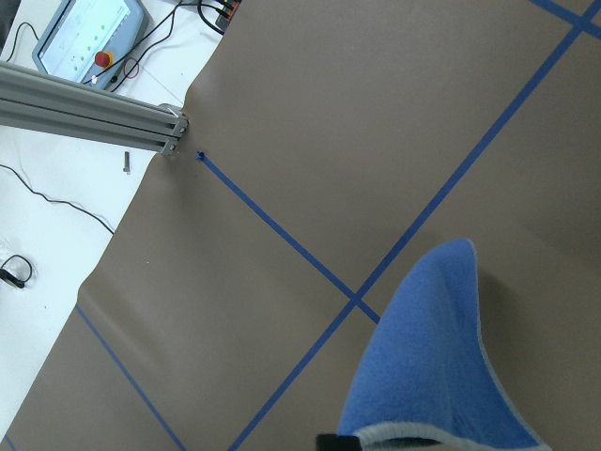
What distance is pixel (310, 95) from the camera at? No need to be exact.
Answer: Roughly 59 cm
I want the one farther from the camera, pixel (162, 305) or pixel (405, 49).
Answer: Pixel (162, 305)
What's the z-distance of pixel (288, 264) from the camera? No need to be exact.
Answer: Roughly 61 cm
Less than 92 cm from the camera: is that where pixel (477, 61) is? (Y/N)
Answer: Y
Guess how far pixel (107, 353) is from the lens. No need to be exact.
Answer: Roughly 78 cm
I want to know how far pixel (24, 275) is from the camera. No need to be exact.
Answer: Roughly 107 cm
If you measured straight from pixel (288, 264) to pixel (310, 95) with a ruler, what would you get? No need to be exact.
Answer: Roughly 23 cm
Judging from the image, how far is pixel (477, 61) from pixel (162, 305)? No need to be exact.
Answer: Roughly 58 cm
